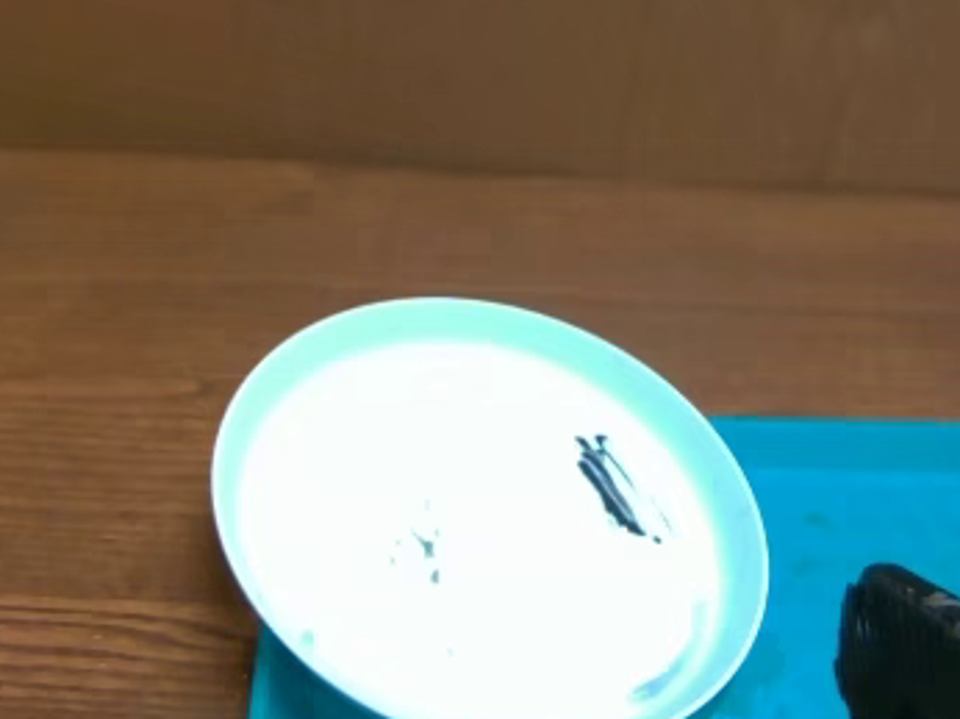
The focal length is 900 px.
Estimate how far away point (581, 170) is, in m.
0.619
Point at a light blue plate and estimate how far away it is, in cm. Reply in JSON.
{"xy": [431, 323], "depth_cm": 36.2}
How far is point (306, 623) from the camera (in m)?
0.264
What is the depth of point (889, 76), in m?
0.581
